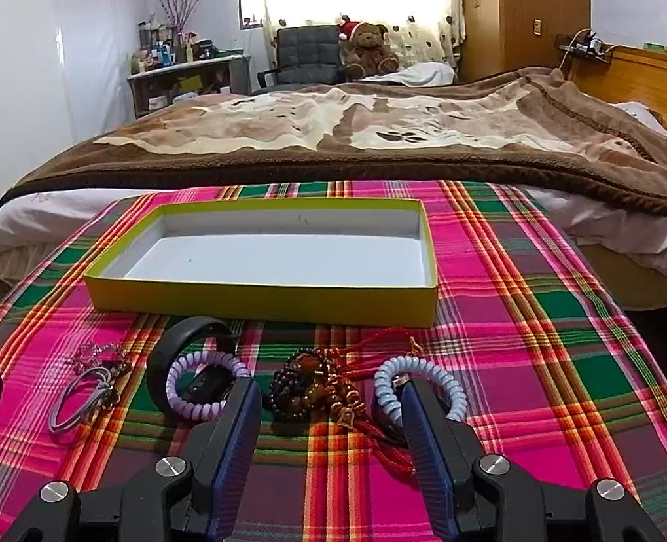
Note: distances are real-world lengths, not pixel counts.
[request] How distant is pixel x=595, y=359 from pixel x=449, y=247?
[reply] Roughly 17.1 cm in a straight line.
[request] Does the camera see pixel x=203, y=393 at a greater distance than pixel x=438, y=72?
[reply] no
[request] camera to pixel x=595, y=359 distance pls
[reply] Depth: 22.7 cm.
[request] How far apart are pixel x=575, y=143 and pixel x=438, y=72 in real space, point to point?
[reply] Approximately 154.4 cm.
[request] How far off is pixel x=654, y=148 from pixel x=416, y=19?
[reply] My estimate is 205.5 cm.
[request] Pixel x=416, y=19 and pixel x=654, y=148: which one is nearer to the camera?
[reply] That would be pixel x=654, y=148.
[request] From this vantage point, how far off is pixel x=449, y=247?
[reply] Roughly 36.0 cm.
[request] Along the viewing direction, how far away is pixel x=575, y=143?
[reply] Estimated at 97.5 cm.
